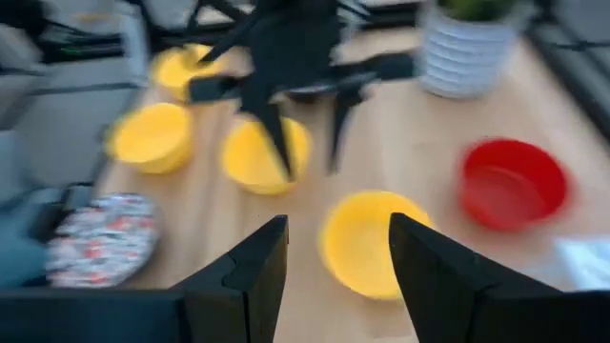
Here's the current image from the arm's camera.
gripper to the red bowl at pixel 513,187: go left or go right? Right.
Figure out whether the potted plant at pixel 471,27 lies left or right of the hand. Right.
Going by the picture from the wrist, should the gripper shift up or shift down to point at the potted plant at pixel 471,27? Up.
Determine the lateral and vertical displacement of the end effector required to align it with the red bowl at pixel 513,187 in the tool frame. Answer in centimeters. 24.9 centimeters to the right / 9.6 centimeters down.
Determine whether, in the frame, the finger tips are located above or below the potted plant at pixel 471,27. Below.
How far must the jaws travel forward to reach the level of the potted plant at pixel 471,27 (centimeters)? 34.1 centimeters.
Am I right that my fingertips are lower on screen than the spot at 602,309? No.
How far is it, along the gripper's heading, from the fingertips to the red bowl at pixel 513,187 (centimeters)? 26.0 centimeters.
